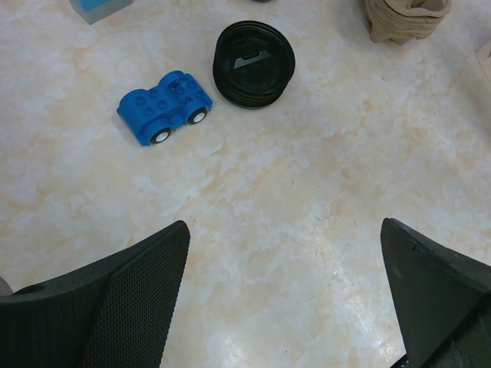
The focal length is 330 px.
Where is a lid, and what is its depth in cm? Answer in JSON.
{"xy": [253, 57], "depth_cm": 38.9}
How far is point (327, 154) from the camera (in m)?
0.424
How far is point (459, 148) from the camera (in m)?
0.478
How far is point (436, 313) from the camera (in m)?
0.094
